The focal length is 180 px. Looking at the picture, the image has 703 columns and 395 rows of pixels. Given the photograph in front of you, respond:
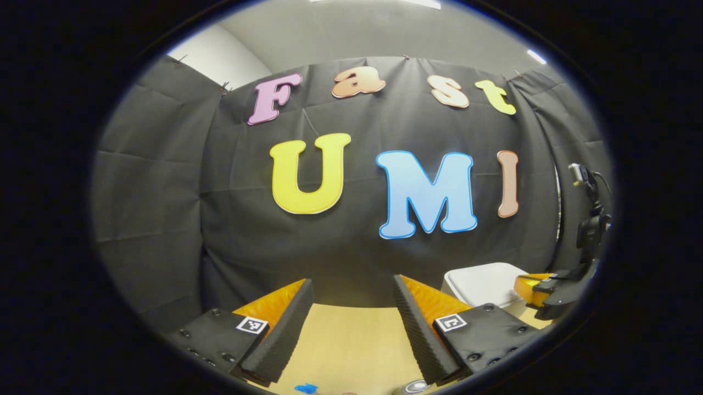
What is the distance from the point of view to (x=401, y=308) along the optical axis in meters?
0.105

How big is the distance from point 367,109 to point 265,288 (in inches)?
39.40

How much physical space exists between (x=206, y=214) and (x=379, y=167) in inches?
34.74

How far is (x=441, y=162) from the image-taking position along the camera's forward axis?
0.571 metres

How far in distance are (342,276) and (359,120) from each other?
0.691 m

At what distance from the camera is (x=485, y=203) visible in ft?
1.810

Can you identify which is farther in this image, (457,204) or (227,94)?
(227,94)

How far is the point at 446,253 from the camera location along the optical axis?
562 millimetres

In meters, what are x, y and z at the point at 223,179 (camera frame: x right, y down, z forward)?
(-0.626, -0.136, 0.674)

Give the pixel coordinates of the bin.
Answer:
(480, 281)

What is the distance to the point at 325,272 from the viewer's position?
0.629m

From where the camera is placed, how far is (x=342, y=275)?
625 mm

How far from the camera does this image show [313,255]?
2.060 feet

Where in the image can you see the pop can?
(413, 387)

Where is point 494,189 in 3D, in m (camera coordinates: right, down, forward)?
(0.585, -0.067, 0.547)

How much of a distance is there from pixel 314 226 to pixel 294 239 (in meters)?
0.104

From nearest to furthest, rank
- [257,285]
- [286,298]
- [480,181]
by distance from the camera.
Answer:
[286,298] → [480,181] → [257,285]

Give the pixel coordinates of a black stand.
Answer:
[588,224]

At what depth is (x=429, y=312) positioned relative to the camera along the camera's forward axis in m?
0.077
